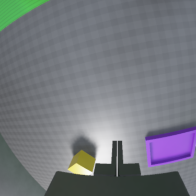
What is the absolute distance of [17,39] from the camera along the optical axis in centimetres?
24.1

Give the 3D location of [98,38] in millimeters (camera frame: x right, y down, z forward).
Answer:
(-2, -99, 211)

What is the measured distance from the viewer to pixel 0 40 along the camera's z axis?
0.828ft

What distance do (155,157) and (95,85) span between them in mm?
233

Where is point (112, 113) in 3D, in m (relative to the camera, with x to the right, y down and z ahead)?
(0.029, 0.031, 0.263)

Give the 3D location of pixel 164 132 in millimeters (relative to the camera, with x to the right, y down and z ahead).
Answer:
(142, 79, 260)

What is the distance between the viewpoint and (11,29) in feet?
0.771

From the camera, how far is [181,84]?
0.212 m

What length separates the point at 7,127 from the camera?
37.0cm

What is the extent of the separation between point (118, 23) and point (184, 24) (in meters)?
0.115

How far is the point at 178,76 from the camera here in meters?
0.207

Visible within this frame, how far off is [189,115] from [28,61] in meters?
0.361

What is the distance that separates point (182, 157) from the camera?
0.884 feet

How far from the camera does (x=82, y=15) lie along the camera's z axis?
0.655 feet

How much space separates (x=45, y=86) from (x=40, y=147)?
0.205m

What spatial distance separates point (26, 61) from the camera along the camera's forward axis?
0.258 m
